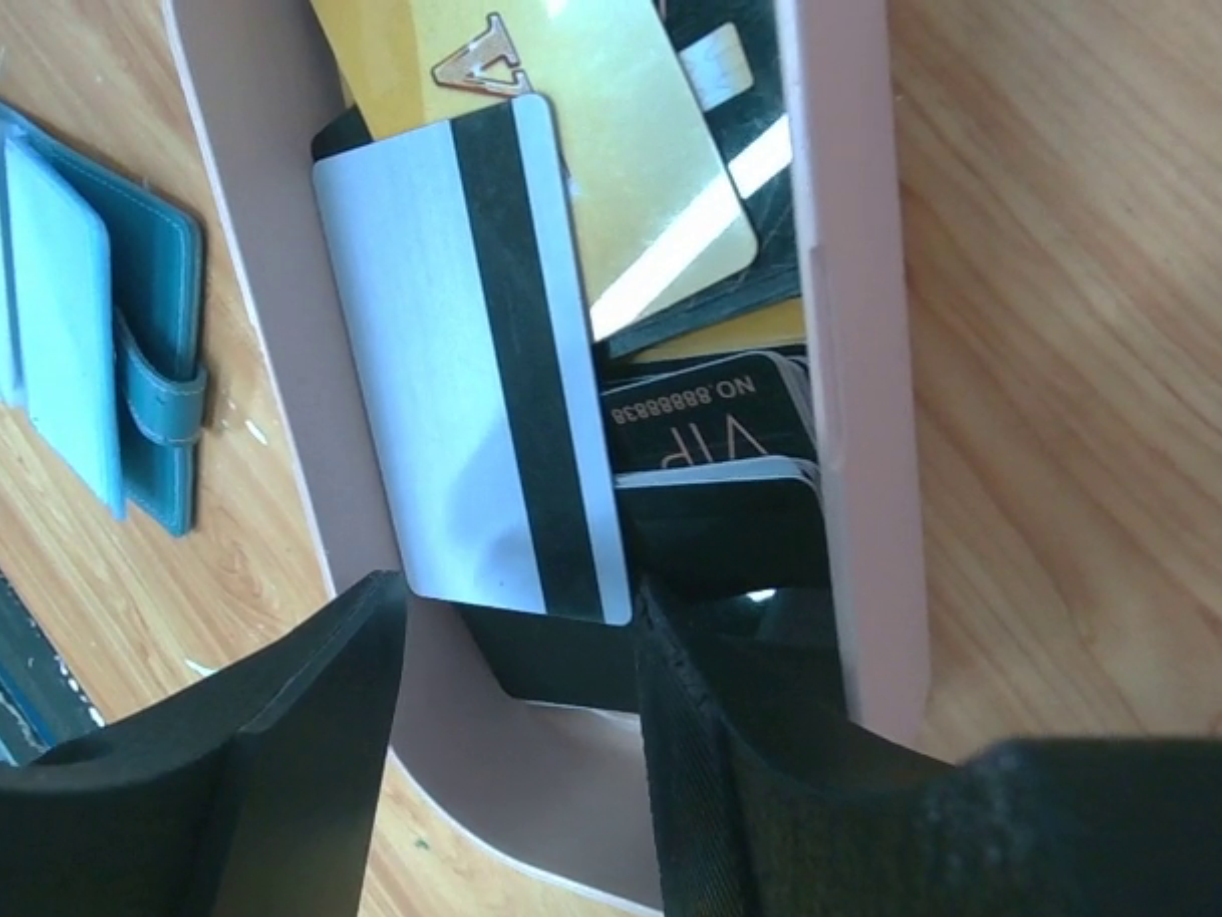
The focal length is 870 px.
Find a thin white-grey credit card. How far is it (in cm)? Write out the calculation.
Location: (444, 195)
Opposite edges: (429, 128), (519, 611)
Size in pixels = √((519 - 429)² + (611 - 128)²) = 491 px
True size ≈ 8.4 cm
Distance = focal length × true size / size in pixels = 870 × 8.4 / 491 = 14.9 cm
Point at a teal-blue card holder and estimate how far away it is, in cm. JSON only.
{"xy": [49, 255], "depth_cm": 23.6}
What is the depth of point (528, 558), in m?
0.154
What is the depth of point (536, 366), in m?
0.139
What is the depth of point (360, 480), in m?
0.163
